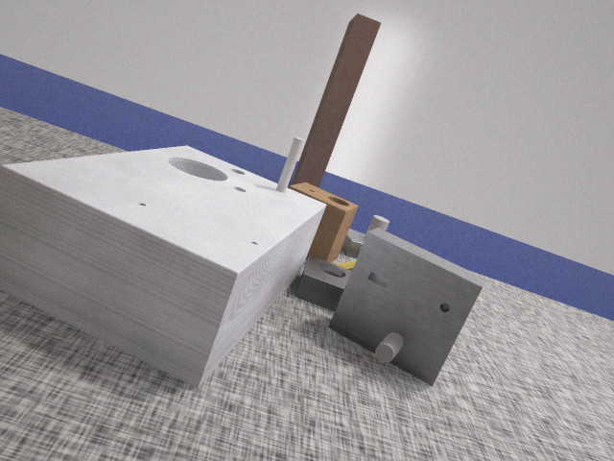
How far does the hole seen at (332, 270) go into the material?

0.006 m

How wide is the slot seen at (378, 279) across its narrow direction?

0.006 m

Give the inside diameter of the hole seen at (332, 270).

0.024 m

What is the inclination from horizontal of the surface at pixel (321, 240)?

90°

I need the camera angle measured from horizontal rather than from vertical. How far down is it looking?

16°

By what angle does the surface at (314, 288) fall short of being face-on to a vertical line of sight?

90°

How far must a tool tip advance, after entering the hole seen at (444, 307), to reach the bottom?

0.009 m

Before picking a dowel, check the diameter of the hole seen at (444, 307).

0.006 m

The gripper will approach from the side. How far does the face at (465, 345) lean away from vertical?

90°

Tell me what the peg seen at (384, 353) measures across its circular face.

0.013 m

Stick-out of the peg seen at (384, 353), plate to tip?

0.026 m

